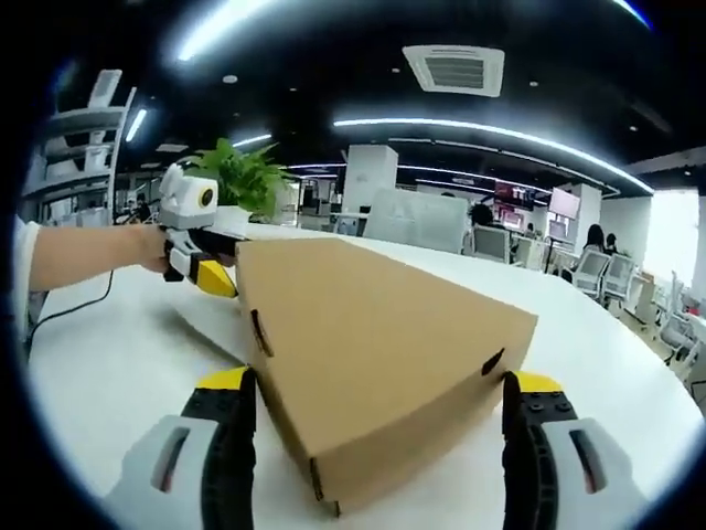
<question>Let me know the depth of pixel 387,95.</question>
<answer>Maybe 262 centimeters.</answer>
<question>What depth would a depth sensor at the camera report for pixel 332,110?</question>
<answer>Looks like 322 centimeters.</answer>
<question>Give the depth of pixel 226,222 relative to the camera.</question>
<answer>Maybe 59 centimeters.</answer>
<question>closer one? pixel 427,80 / pixel 367,179</question>
<answer>It's pixel 427,80.</answer>
<question>Pixel 222,378 is how far from the camera?</question>
<answer>Its depth is about 8 centimeters.</answer>
<question>Quick one: depth of pixel 431,255?</question>
<answer>81 centimeters, roughly.</answer>
